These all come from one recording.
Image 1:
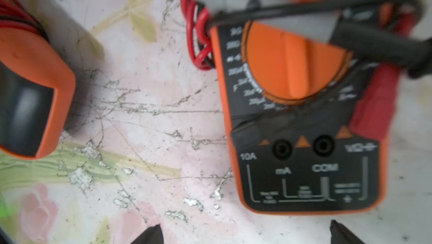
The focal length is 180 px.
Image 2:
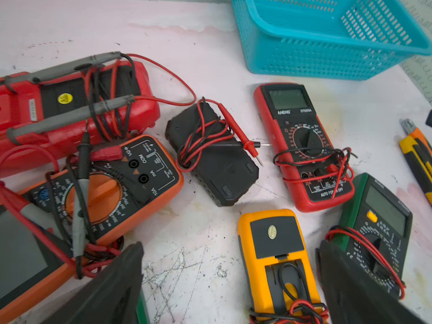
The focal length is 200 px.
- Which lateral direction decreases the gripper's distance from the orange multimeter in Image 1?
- Left.
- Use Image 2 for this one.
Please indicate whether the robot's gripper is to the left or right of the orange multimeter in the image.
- Left.
